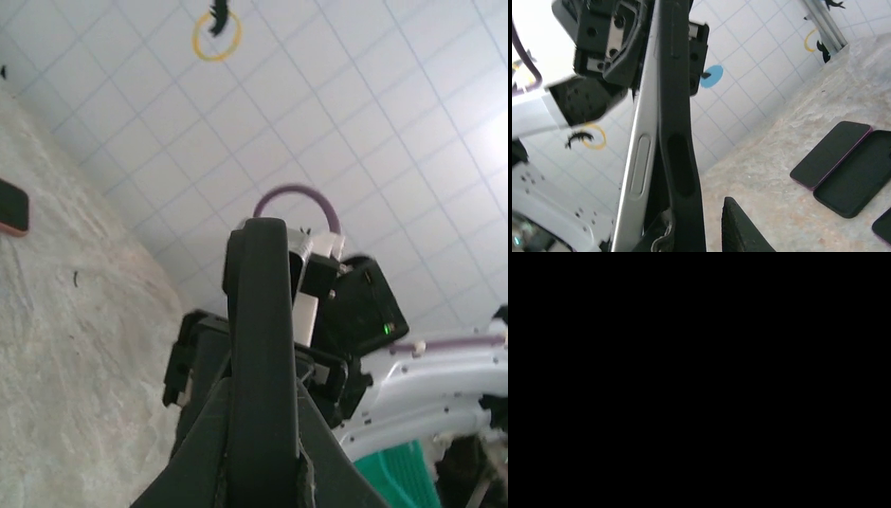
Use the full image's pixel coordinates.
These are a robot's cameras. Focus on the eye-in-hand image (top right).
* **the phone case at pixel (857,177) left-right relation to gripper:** Right
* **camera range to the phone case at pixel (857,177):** 14 inches
